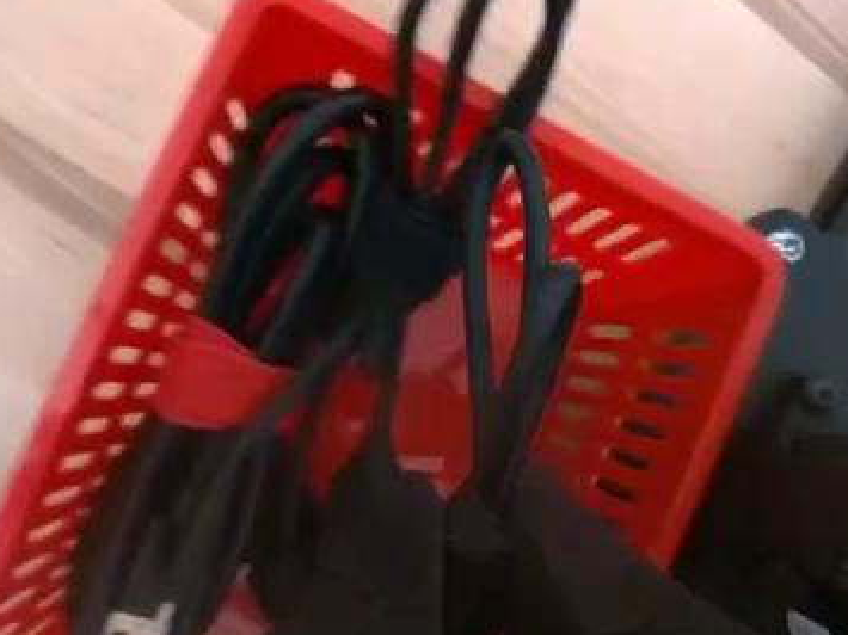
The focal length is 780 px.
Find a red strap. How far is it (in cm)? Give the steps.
Pixel: (216, 387)
Endpoints: (164, 358), (257, 412)
Span in pixels = sqrt((257 - 164)**2 + (412 - 358)**2) = 108 px
True span ~ 1.9 cm
Distance from the camera = focal length * true span / span in pixels = 780 * 1.9 / 108 = 13.7 cm
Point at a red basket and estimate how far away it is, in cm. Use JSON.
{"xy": [684, 270], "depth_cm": 16.0}
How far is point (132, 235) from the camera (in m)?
0.128
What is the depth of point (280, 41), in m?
0.134
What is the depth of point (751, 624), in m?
0.167
